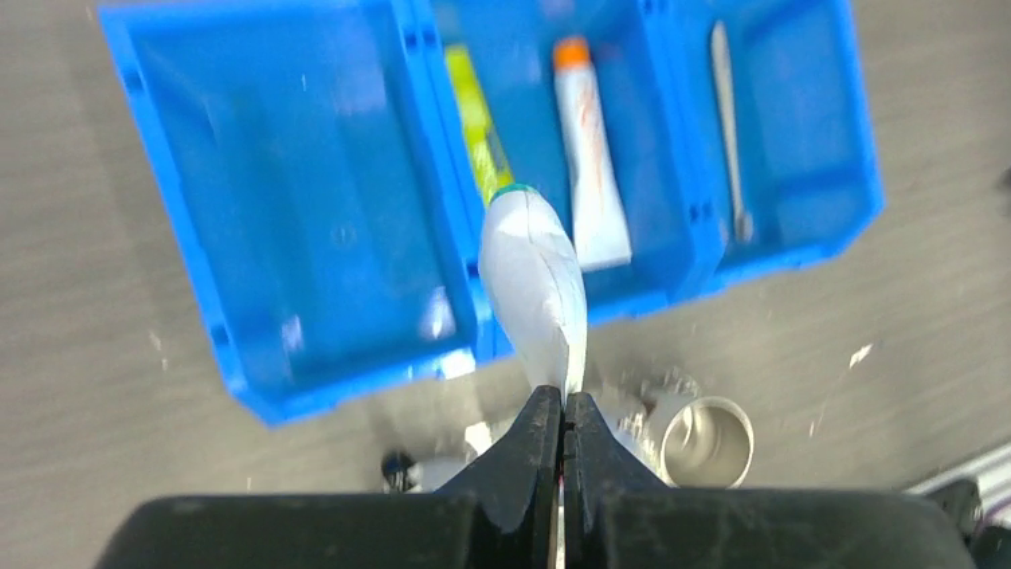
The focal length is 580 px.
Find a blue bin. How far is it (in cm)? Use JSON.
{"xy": [290, 97], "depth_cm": 40.9}
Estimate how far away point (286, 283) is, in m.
0.419
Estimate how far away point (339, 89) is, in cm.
41.8
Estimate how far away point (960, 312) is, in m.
0.610
